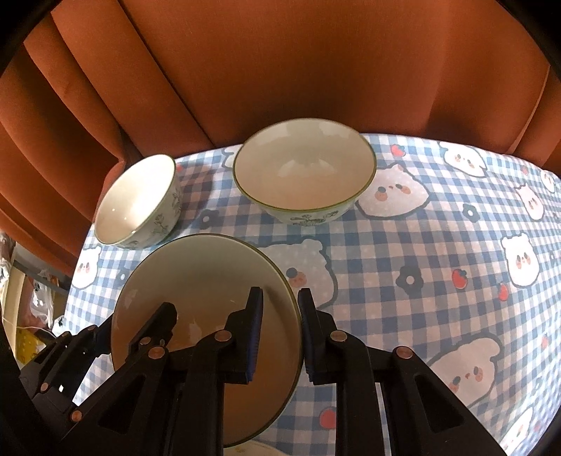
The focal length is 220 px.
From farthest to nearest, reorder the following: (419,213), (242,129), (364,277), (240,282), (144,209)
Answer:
(242,129) > (144,209) > (419,213) > (364,277) > (240,282)

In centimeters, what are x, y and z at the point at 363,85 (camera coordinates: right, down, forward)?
(10.8, -19.8, 20.8)

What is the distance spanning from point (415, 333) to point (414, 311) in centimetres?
2.1

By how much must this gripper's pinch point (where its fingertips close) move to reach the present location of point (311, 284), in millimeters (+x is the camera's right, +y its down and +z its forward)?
(29, 3, 62)

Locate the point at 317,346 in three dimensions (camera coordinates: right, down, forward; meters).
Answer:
(0.014, 0.039, 0.073)

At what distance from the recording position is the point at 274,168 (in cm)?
21.4

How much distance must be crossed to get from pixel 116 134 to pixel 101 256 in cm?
19.0

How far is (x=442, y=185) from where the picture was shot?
0.219m

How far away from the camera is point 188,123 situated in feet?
0.859

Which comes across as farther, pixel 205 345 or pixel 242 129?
pixel 242 129

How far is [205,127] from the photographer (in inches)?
10.99

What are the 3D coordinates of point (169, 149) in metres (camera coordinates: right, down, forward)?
(-0.178, -0.149, 0.299)

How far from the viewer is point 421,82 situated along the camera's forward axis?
0.590ft

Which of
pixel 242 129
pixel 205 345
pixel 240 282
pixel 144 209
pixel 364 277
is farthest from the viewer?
pixel 242 129

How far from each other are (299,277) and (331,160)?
12.2 cm

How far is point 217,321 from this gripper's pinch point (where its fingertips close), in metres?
0.047

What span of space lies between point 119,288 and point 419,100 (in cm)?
48.3

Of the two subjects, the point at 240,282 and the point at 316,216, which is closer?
the point at 240,282

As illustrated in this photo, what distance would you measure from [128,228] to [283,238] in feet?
0.666

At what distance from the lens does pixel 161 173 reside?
0.226 m

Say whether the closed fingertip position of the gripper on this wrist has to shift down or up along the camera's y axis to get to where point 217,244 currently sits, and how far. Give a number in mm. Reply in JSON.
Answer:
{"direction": "up", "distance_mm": 34}

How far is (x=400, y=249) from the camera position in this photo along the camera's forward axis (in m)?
0.191

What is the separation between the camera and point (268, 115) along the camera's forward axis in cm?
26.6

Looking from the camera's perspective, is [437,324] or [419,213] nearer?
[437,324]

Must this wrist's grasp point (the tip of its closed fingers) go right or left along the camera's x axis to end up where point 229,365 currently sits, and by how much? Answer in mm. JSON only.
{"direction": "left", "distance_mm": 18}

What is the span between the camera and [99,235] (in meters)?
0.181

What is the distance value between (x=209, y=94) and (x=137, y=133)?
0.129 m
